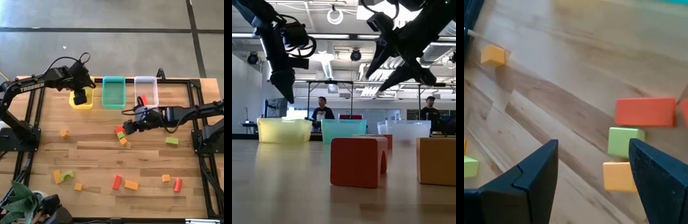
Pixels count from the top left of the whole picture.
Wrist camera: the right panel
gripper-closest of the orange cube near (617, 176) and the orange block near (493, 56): orange cube
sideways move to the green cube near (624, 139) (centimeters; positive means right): 4
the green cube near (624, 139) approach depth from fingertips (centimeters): 9
